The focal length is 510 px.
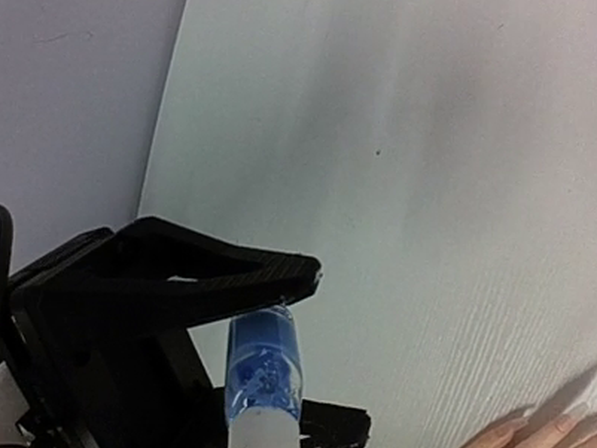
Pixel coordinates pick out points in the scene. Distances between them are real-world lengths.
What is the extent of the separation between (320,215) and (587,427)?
280 mm

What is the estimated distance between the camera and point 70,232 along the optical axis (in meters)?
0.618

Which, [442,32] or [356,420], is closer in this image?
[356,420]

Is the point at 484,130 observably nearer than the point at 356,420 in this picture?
No

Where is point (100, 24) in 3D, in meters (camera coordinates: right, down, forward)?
(-0.236, -0.241, 0.553)

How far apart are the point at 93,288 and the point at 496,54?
1.058ft

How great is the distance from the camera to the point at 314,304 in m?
0.456

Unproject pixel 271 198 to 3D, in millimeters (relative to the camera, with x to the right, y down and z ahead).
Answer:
(-26, -24, 495)

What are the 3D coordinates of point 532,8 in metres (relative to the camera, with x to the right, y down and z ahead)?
(0.170, -0.154, 0.321)

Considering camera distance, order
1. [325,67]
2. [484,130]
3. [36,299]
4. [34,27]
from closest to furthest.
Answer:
[36,299]
[484,130]
[325,67]
[34,27]

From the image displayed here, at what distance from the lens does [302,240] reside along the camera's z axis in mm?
467

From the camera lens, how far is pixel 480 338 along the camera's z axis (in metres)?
0.350

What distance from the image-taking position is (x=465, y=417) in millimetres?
354

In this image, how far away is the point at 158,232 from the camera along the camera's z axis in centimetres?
17.4

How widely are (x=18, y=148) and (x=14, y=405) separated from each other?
45.8 centimetres

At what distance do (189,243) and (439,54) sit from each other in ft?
0.942

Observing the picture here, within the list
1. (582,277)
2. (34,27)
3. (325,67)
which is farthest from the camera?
(34,27)

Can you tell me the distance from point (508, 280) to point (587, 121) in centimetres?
12.2

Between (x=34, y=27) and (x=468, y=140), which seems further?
(x=34, y=27)

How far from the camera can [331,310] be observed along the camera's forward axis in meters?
0.443

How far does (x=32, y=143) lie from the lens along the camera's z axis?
1.778 ft

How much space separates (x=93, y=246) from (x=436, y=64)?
0.995ft

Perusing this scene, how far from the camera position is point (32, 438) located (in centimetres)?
16.1
